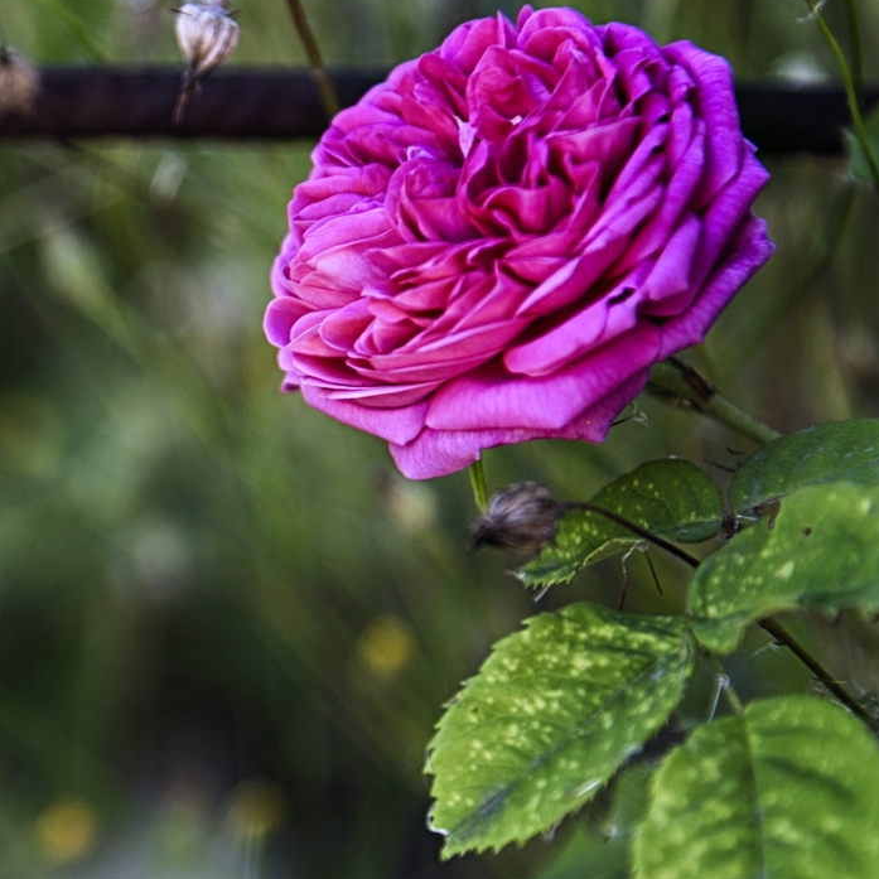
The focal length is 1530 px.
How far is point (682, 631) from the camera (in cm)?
21.0
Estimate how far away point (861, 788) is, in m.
0.184
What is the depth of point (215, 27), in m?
0.281
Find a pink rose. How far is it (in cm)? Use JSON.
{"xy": [513, 236], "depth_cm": 21.4}
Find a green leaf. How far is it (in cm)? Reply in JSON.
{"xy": [767, 863], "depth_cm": 18.5}
